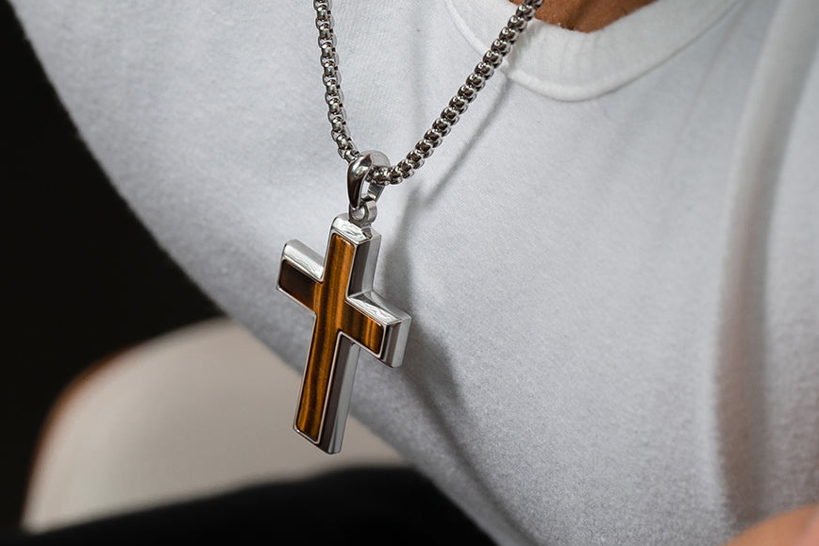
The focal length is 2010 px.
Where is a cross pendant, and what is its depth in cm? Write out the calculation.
Pixel: (339, 324)
Opposite edges: (331, 455), (344, 217)
Size in the image = √((344 - 331)² + (455 - 217)²) = 238 px
Actual size ≈ 4.5 cm
Depth = focal length · actual size / size in the image = 2010 · 4.5 / 238 = 38.0 cm
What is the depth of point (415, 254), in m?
0.372
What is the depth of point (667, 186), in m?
0.339
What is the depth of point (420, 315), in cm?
37.6
